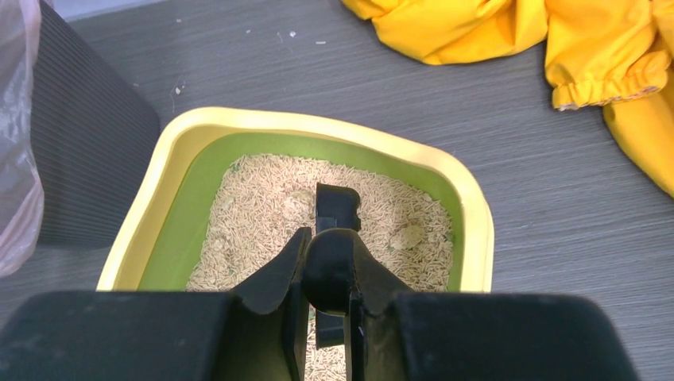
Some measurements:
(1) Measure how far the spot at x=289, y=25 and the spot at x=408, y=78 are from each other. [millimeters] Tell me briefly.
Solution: Measured in 3D, the distance from the spot at x=289, y=25 to the spot at x=408, y=78 is 172 mm.
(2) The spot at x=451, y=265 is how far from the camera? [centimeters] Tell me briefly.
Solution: From where the picture was taken, the spot at x=451, y=265 is about 31 cm away.
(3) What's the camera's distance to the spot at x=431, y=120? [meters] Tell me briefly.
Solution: From where the picture was taken, the spot at x=431, y=120 is about 0.38 m away.
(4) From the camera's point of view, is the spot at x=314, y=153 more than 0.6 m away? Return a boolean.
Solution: False
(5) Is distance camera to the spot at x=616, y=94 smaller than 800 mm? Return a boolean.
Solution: True
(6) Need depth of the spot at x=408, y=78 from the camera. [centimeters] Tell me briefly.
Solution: The estimated depth of the spot at x=408, y=78 from the camera is 40 cm.
